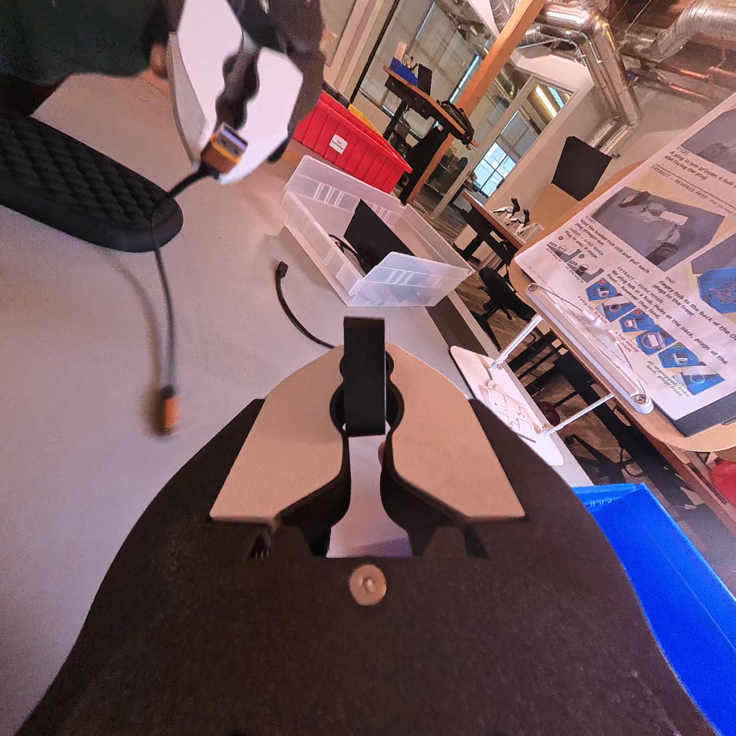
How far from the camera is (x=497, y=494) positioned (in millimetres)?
68

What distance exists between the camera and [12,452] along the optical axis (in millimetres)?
154

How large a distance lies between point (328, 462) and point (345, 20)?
7.341 metres

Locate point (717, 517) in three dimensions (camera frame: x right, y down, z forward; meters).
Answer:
(1.279, 0.547, 1.131)

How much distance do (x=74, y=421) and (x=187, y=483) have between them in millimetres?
166

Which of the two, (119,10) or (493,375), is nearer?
(119,10)

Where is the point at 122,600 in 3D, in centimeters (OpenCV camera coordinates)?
(-4.0, 3.8, 5.1)

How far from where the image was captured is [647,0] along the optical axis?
3.133 m

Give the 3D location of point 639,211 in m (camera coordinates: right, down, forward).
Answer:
(0.353, -0.204, 0.402)

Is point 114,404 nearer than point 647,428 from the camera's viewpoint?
Yes

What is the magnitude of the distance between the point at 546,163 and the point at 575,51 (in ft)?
4.113

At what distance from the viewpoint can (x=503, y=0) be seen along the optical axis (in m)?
4.012

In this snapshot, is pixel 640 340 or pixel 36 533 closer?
pixel 36 533

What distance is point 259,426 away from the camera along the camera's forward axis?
0.085 meters

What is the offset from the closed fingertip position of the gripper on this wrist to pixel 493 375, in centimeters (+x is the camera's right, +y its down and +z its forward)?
(22.9, 2.3, 41.8)

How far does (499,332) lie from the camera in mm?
3551

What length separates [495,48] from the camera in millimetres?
3535

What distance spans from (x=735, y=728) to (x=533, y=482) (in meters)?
0.435

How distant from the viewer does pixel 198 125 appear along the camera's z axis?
0.516ft

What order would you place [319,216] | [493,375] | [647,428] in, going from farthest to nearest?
[493,375] > [319,216] > [647,428]

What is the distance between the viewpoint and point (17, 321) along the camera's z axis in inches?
7.61

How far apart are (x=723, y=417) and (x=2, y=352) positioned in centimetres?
59.9

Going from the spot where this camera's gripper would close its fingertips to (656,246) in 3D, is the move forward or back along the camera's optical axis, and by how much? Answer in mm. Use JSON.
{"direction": "forward", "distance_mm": 240}

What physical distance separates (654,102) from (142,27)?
19.999 ft

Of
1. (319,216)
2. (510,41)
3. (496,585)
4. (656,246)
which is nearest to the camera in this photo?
(496,585)

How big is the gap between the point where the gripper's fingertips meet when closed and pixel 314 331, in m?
0.225

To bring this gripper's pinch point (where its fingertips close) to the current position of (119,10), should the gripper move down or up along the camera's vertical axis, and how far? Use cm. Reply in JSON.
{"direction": "up", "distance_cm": 24.9}
